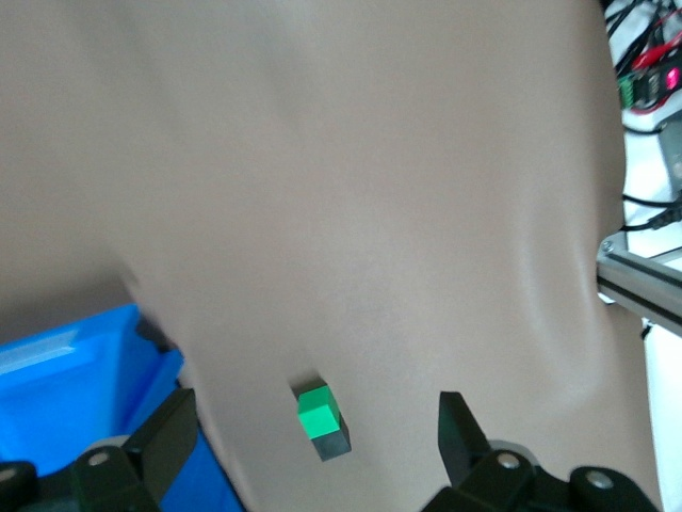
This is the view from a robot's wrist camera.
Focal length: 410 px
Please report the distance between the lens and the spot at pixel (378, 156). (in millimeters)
Somewhere near 391 millimeters.

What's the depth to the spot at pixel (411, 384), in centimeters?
About 47.0 centimeters.

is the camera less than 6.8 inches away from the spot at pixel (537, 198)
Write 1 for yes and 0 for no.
0

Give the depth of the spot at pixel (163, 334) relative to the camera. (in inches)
I'd say 16.9 inches.

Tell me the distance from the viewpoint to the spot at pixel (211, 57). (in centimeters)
Depth: 35.8 centimeters.

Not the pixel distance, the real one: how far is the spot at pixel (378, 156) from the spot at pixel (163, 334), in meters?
Best guess: 0.286 meters.

